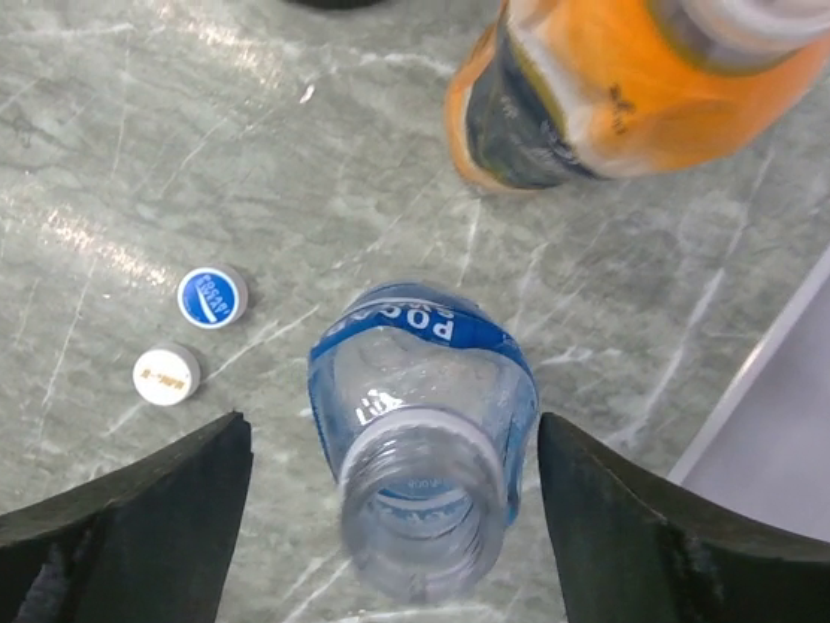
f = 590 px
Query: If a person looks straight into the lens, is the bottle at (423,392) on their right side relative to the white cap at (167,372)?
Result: No.
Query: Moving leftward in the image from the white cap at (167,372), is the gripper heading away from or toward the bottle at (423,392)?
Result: Away from.
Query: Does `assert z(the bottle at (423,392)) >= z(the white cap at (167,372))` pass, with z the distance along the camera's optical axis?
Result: No.
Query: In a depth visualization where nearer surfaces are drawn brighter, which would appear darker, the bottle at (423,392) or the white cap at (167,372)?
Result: The white cap.
